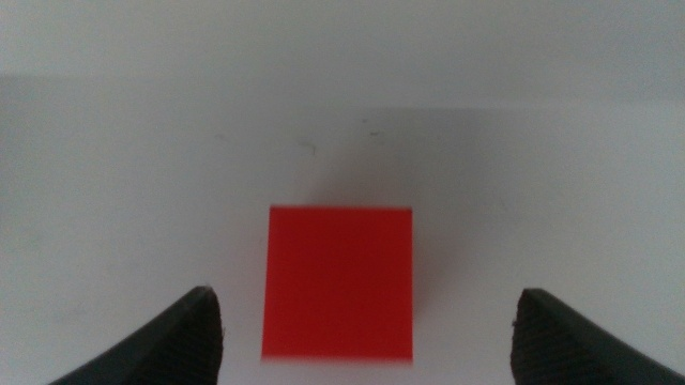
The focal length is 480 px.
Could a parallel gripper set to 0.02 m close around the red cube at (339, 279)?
No

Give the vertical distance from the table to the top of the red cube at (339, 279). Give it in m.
0.05 m

